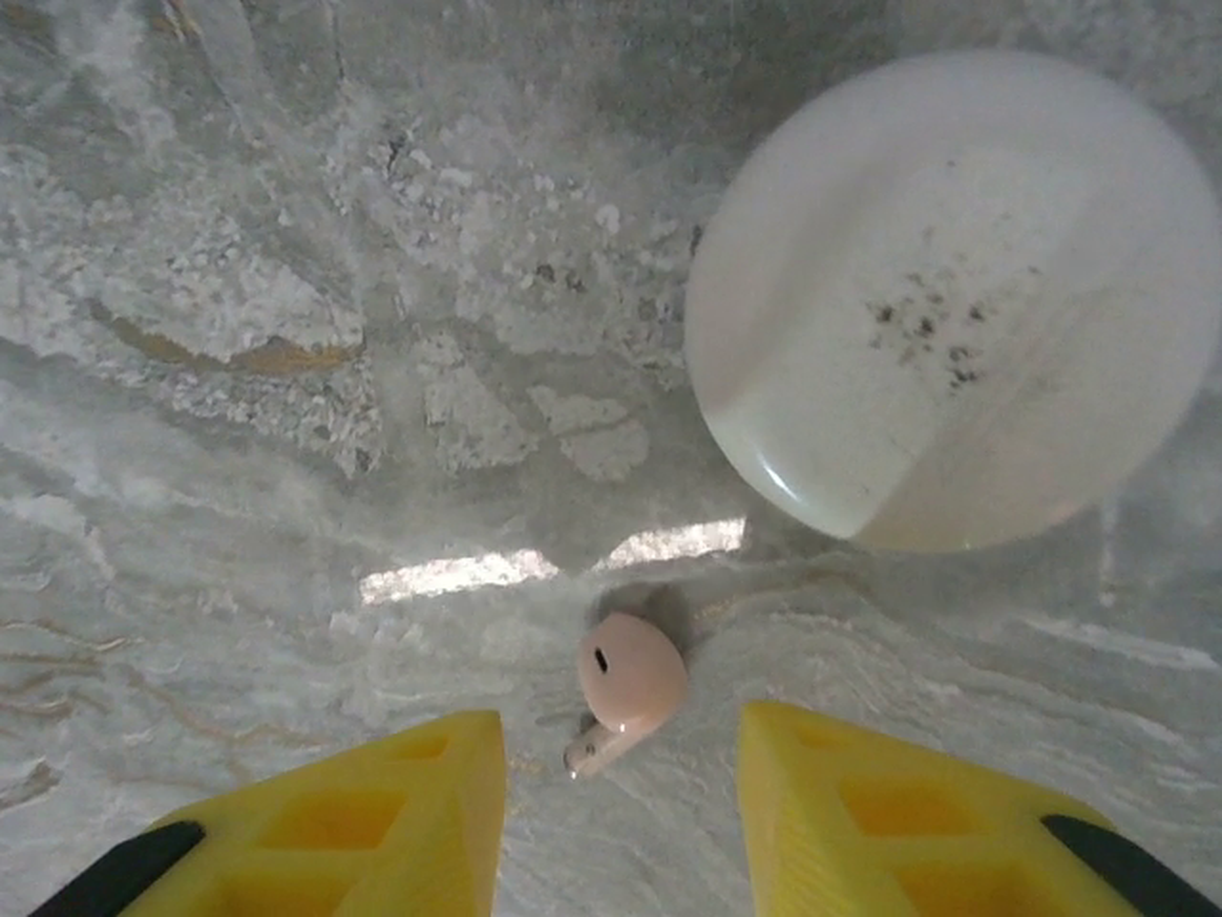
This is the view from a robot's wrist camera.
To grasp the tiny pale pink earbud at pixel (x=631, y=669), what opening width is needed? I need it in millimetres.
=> 14 millimetres
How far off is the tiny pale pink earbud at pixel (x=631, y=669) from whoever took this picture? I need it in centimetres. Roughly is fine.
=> 11 centimetres
